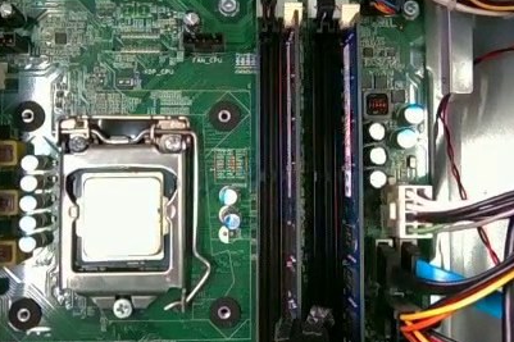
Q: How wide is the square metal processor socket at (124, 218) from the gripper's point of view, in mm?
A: 31 mm.
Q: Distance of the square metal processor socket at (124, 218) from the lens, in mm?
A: 188 mm.
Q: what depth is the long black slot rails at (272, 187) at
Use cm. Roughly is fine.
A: 19 cm.
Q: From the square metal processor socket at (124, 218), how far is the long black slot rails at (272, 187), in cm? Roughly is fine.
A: 6 cm.
